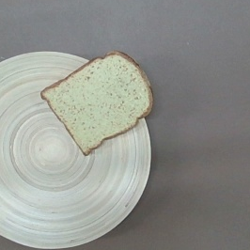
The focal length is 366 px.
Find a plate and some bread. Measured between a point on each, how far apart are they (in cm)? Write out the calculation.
Plate: pixel (22, 178), depth ≈ 57.4 cm
Bread: pixel (99, 100), depth ≈ 51.2 cm
Difference in the image plane ≈ 17.0 cm
Depth difference = 57.4 − 51.2 = 6.2 cm
Distance = √(difference in the image plane² + depth difference²) = √(17.0² + 6.2²) = 18.1 cm
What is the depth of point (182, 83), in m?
0.557
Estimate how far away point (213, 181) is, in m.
0.581
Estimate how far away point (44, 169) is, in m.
0.574
